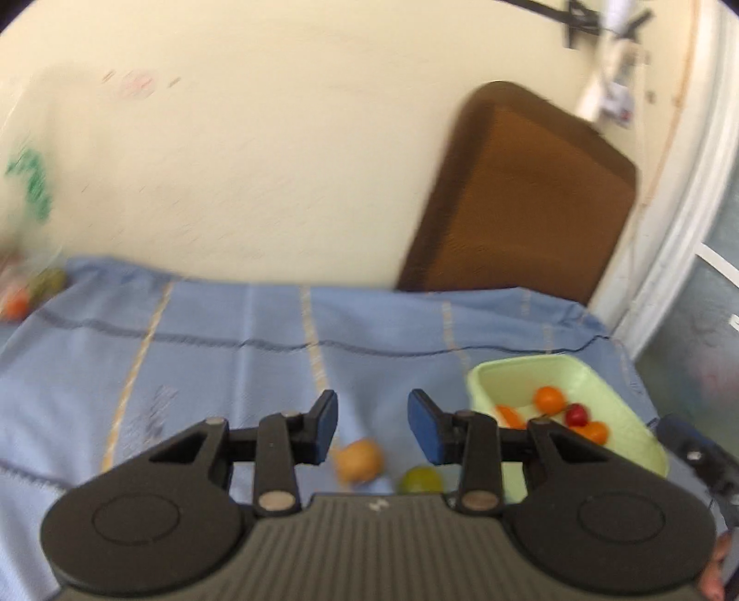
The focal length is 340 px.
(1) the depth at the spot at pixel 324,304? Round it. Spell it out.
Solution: thirty-seven centimetres
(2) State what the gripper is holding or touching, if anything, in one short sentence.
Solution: The gripper's jaws are open and it isn't holding anything.
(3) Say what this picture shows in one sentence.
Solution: A black gripper with open jaws faces a blue-cloth-covered surface with small round fruit-like items and a light green tub on it.
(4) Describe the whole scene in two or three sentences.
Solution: An open black gripper fills the foreground, facing a surface covered with a blue cloth that has yellowish and dark stripes. A tan round item and a green one lie on the cloth, beside a light green tub holding orange and red round items. Behind them are a cream wall and a brown panel leaning against it, with a white-framed door or window at the right.
